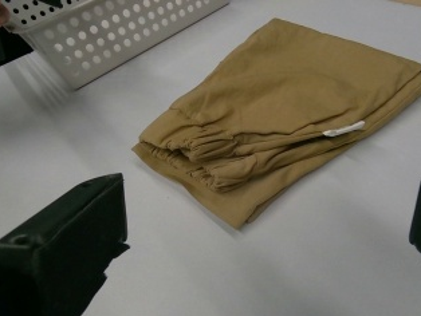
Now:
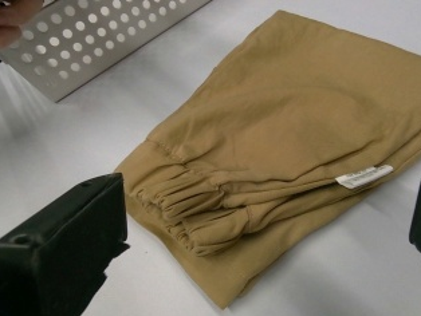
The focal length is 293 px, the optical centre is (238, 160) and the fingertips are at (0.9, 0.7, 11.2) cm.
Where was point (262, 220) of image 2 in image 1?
[266, 163]
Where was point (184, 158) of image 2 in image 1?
[202, 121]
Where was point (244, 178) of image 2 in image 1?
[253, 131]
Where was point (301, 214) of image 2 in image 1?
[295, 162]
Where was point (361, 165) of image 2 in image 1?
[341, 124]
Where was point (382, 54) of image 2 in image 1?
[357, 51]
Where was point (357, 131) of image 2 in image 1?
[338, 102]
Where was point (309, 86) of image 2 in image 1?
[300, 72]
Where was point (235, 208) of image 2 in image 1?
[245, 155]
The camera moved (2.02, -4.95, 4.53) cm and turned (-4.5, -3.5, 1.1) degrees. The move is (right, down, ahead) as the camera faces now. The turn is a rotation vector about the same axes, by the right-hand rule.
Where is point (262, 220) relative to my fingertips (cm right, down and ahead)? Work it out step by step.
In image 1: (266, 163)
Lens distortion: small
Corrected for the turn = (266, 163) rotated by (4.5, 3.5, -1.1) degrees = (284, 139)
Shift in y = 139 − 220 = -81 px
Pixels from centre = 139 − 160 = -21 px
Depth = (focal length × move down − pixels from centre × move ahead) ÷ shift = (293 × (-4.95) − (-21) × 4.53) ÷ (-81) = (-1450.35 − (-95.13)) ÷ (-81) = -1355.22 ÷ (-81) = 16.7 cm
Right of the camera = (x − centre x) × depth ÷ focal length = (262 − 238) × 16.7 ÷ 293 = 1.4 cm
Down from the camera = (y − centre y) × depth ÷ focal length = (220 − 160) × 16.7 ÷ 293 = 3.4 cm
Offset = (right, down, depth) − fingertips = (1.4, 3.4, 16.7) − (0.9, 0.7, 11.2) = (0.5, 2.7, 5.5) cm
Would the fingertips close on that exact spot? no
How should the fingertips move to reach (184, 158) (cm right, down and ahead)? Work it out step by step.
In image 1: (202, 121)
Lens distortion: small
Corrected for the turn = (202, 121) rotated by (4.5, 3.5, -1.1) degrees = (219, 98)
Shift in y = 98 − 158 = -60 px
Pixels from centre = 98 − 160 = -62 px
Depth = (focal length × move down − pixels from centre × move ahead) ÷ shift = (293 × (-4.95) − (-62) × 4.53) ÷ (-60) = (-1450.35 − (-280.86)) ÷ (-60) = -1169.49 ÷ (-60) = 19.5 cm
Right of the camera = (x − centre x) × depth ÷ focal length = (184 − 238) × 19.5 ÷ 293 = -3.6 cm
Down from the camera = (y − centre y) × depth ÷ focal length = (158 − 160) × 19.5 ÷ 293 = -0.1 cm
Offset = (right, down, depth) − fingertips = (-3.6, -0.1, 19.5) − (0.9, 0.7, 11.2) = (-4.5, -0.8, 8.3) cm
Would the fingertips close on that exact spot? no
